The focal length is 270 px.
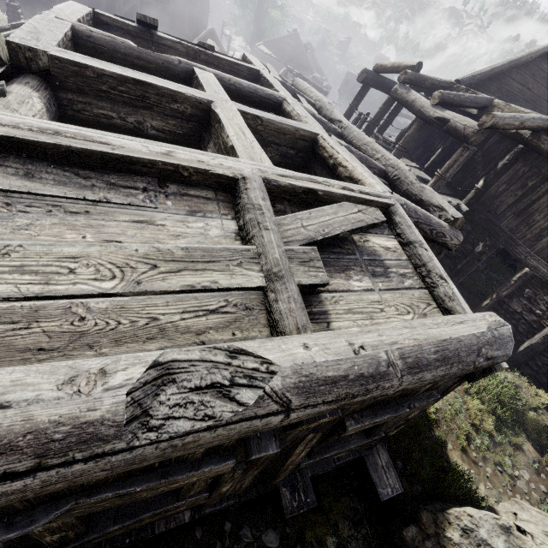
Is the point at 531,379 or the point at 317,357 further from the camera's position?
the point at 531,379

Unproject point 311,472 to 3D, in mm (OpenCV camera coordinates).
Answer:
(544, 2894, 4000)

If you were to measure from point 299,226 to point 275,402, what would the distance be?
1.83 metres

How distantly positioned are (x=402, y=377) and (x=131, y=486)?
1.93 metres

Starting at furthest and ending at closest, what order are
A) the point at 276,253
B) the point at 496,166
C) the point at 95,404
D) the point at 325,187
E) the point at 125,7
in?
the point at 125,7 > the point at 496,166 > the point at 325,187 > the point at 276,253 > the point at 95,404

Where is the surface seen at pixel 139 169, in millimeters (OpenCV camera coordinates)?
(-1204, -942, 2461)

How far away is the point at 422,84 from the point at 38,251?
45.3 feet

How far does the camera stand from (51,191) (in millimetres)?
2057

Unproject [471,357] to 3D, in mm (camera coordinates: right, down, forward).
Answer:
(1714, 725, 2379)

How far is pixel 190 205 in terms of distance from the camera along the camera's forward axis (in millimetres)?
2570

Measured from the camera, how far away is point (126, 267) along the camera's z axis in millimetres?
1937

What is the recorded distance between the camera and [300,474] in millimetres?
3910

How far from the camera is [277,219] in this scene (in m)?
2.85

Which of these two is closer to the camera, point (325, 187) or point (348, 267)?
point (348, 267)

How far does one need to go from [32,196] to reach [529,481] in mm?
9532

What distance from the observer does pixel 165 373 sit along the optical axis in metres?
1.44

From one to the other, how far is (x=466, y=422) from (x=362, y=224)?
617cm

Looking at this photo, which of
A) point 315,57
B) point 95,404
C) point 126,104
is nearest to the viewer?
point 95,404

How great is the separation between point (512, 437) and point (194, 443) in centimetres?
847

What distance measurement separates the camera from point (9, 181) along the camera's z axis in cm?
196

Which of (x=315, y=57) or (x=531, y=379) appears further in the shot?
(x=315, y=57)

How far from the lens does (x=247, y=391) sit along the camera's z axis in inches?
58.8

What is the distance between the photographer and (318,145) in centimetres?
532
